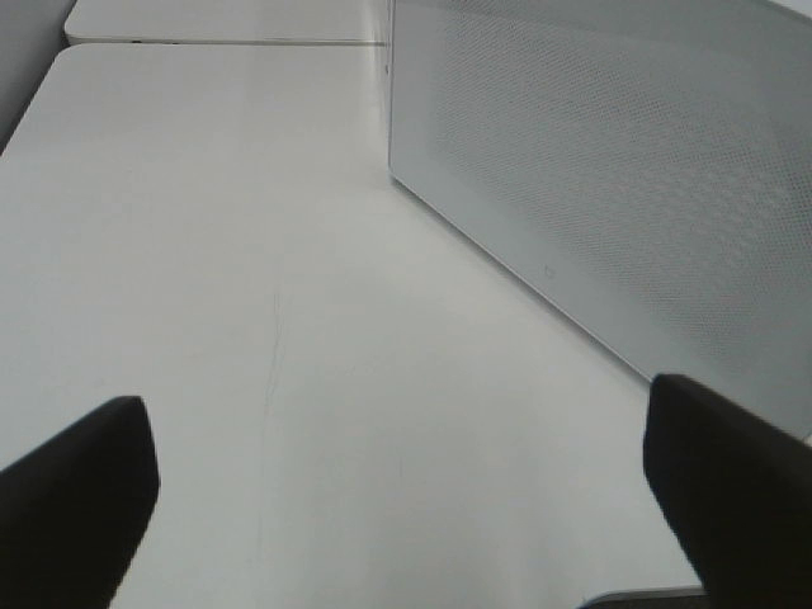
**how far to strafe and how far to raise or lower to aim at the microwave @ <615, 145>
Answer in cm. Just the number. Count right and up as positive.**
12.1, 1.7

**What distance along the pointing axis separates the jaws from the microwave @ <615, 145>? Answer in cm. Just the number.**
24.8

